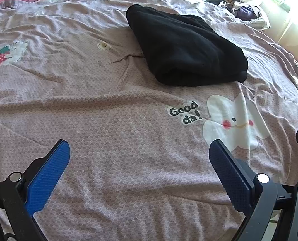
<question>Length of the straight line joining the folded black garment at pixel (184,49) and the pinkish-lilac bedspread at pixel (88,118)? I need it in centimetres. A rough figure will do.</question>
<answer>They're about 17 centimeters apart.</answer>
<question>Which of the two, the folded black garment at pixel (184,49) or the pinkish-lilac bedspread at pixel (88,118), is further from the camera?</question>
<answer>I think the folded black garment.</answer>
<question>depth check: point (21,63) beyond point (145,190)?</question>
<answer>yes</answer>
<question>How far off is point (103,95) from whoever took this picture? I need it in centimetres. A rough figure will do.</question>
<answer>That's 22 centimeters.</answer>
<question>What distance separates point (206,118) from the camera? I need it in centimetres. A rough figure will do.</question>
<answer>It's about 23 centimeters away.</answer>
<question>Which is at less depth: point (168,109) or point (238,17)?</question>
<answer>Closer: point (168,109)</answer>
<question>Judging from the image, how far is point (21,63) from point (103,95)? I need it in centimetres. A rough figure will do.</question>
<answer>The distance is about 19 centimeters.</answer>
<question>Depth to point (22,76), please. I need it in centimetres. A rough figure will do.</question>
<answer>Close to 23 centimeters.</answer>
